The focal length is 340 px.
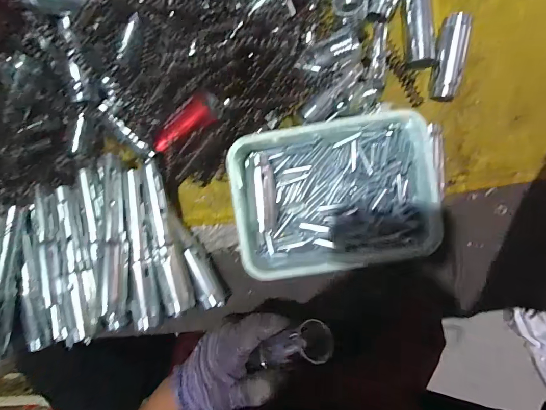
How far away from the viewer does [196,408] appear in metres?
0.279

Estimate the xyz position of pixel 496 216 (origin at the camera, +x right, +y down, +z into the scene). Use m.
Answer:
(0.217, 0.011, 0.335)

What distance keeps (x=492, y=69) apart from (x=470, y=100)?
0.034 metres

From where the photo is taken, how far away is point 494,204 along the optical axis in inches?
13.11

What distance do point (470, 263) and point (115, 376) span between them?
1.543 ft

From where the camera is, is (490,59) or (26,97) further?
(490,59)

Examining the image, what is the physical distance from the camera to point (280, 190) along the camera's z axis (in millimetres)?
323

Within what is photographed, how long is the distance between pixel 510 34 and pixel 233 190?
0.295 meters

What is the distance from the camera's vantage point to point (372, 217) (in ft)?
1.026

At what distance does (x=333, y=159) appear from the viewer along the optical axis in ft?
1.052

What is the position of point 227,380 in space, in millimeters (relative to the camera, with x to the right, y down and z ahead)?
(-36, 138, 264)

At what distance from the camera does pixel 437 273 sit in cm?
33.8

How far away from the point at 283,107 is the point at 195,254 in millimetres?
160

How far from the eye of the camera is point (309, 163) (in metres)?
0.321

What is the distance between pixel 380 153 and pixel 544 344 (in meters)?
0.230

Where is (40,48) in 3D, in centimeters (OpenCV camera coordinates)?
(-20.0, -13.4, 27.8)

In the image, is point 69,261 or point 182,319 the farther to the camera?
point 182,319

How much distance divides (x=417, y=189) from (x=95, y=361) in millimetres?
458

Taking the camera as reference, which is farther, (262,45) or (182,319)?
(182,319)

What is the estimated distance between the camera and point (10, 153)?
311 millimetres

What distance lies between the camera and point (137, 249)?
0.297m
